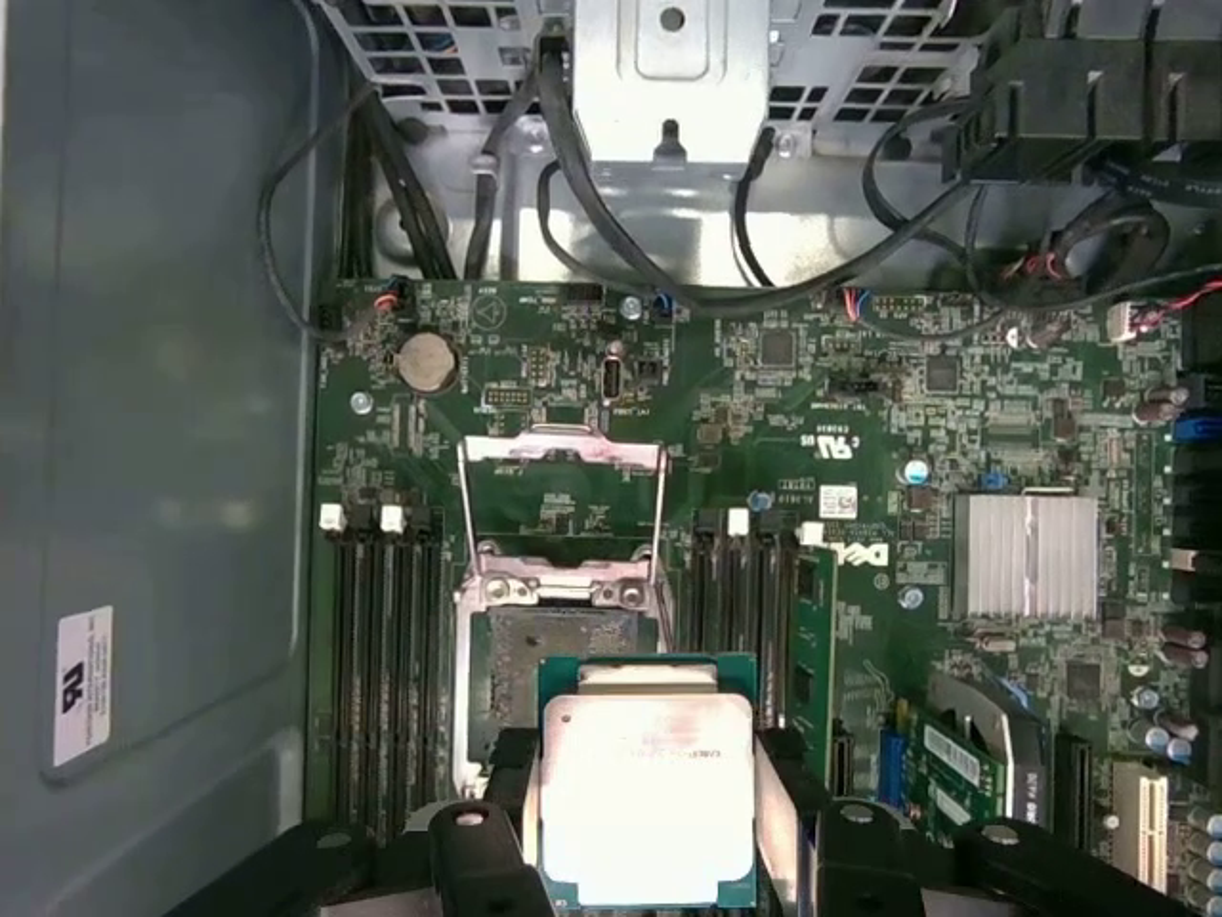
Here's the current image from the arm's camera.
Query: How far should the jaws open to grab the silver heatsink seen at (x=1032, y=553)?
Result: 47 millimetres
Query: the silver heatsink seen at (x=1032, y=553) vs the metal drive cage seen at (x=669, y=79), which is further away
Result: the silver heatsink
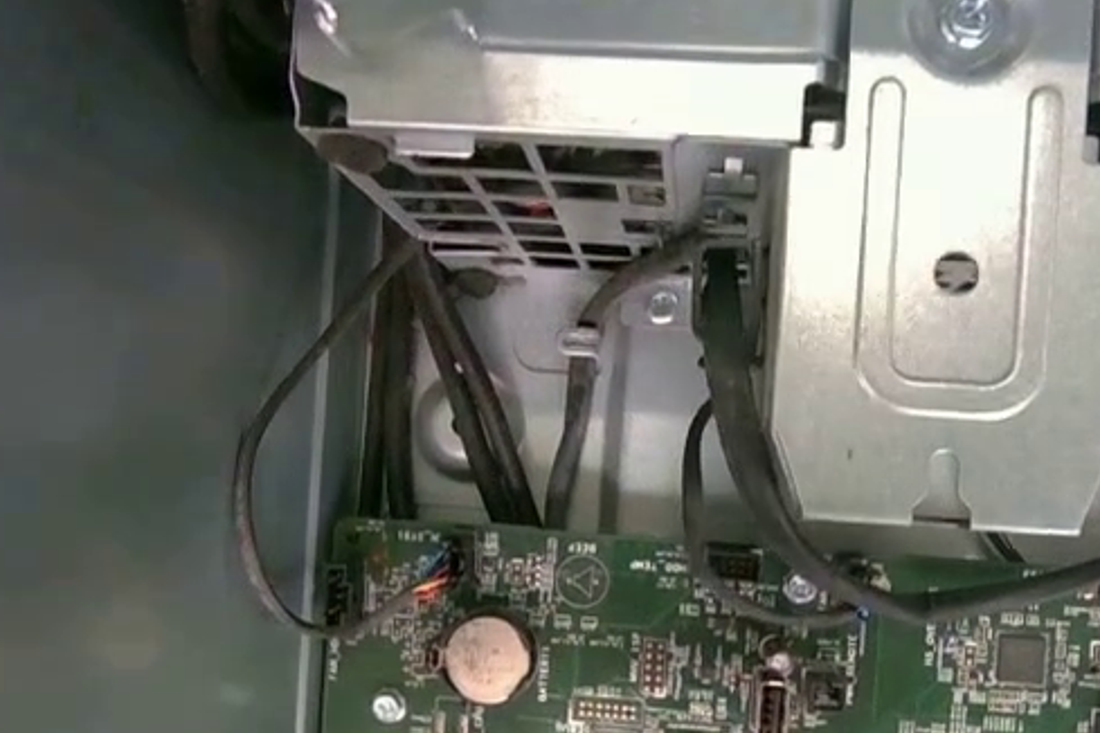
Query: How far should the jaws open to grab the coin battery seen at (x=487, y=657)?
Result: 21 millimetres
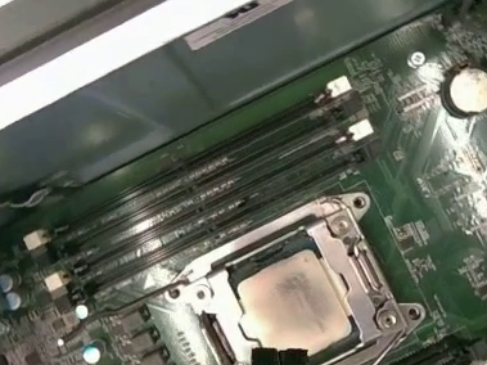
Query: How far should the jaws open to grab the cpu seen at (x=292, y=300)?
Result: 44 millimetres
